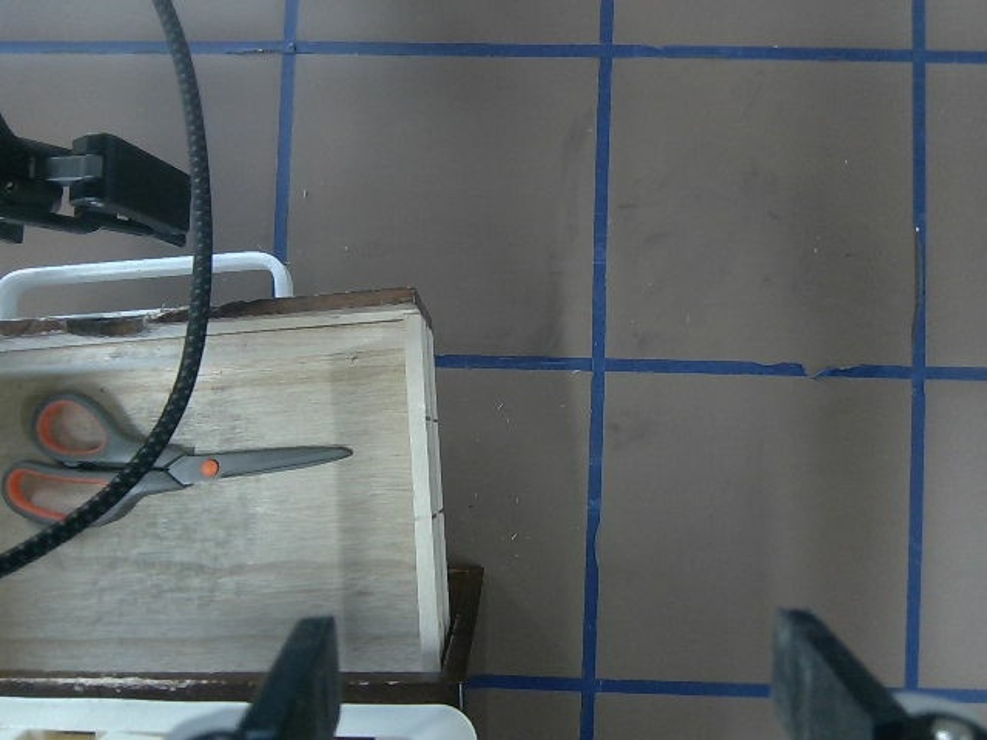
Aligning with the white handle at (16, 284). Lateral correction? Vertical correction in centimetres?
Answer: Left 28.4 centimeters, up 8.2 centimeters.
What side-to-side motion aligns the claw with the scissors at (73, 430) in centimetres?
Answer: Left 26.7 centimeters.
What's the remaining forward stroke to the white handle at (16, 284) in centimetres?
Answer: 24.6 centimeters.
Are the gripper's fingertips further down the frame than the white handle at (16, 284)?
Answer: Yes.
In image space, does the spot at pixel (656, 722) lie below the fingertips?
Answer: Yes.
